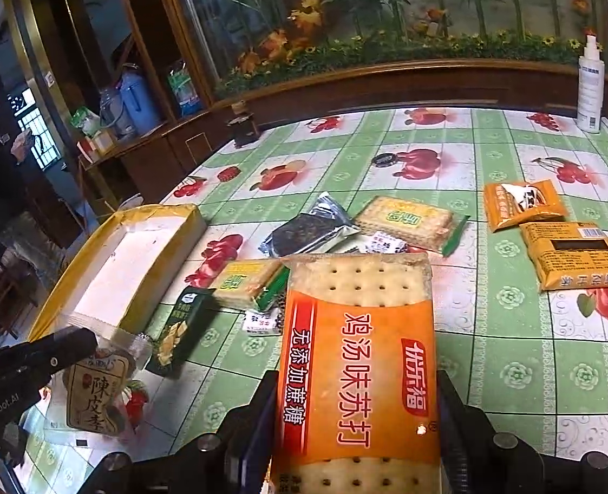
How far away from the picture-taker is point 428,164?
401 mm

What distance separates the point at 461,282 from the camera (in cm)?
24.4

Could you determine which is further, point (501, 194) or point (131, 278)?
point (131, 278)

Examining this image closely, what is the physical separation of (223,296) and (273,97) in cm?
124.5

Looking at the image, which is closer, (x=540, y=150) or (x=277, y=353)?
(x=277, y=353)

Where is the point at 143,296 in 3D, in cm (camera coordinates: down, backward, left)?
(4.7, -32.8, 17.5)

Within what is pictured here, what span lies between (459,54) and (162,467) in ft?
4.41

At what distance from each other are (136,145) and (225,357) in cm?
162.1

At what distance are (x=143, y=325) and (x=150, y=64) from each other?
1561 mm

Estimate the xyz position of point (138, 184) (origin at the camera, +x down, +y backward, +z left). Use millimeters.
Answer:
(-375, -1725, 950)

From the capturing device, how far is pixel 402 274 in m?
0.12

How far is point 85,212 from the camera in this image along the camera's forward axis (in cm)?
212.4

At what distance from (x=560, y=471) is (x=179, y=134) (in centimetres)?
168.1

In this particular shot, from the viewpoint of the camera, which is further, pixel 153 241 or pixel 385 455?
pixel 153 241

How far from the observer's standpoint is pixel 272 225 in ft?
1.29

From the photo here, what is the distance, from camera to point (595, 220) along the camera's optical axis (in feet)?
0.80

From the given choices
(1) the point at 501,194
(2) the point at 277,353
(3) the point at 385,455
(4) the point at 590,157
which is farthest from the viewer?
(4) the point at 590,157

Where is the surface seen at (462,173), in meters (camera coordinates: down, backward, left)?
(-0.094, -0.367, -0.188)

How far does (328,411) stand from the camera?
92 millimetres

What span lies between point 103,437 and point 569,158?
634 mm

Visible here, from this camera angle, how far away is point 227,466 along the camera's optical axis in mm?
66

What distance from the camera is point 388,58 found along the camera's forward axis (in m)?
1.12

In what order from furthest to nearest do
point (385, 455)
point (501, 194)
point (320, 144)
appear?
point (320, 144) → point (501, 194) → point (385, 455)
